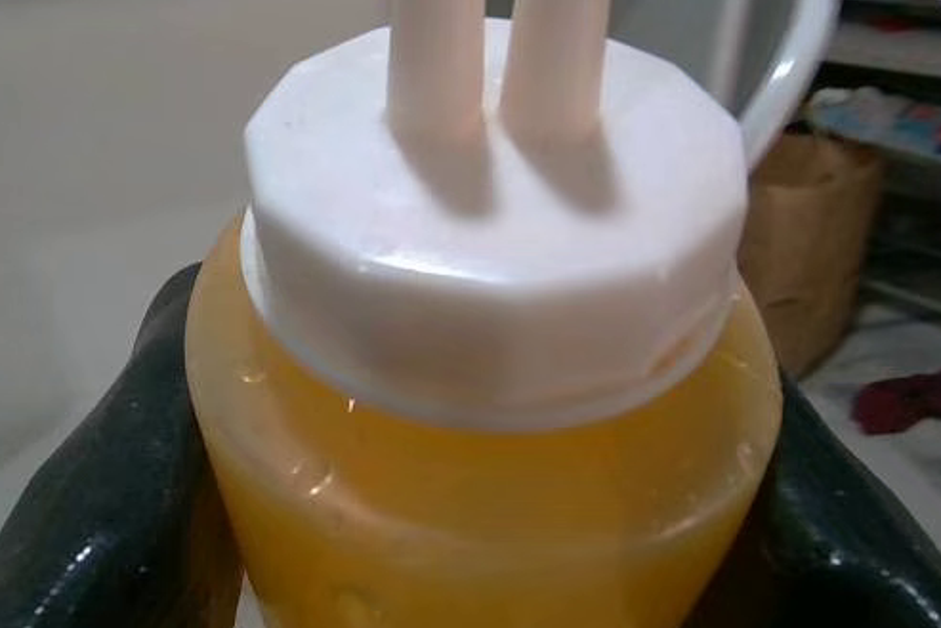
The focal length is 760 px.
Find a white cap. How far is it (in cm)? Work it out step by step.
Pixel: (390, 218)
Endpoints: (250, 212), (740, 227)
Apparent size = sqrt((740 - 250)^2 + (227 - 212)^2) = 490 px
Real size: about 3.7 cm
Distance from the camera = focal length * real size / apparent size = 760 * 3.7 / 490 = 5.7 cm
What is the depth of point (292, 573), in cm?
6.1
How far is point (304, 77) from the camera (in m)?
0.065
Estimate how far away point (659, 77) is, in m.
0.065
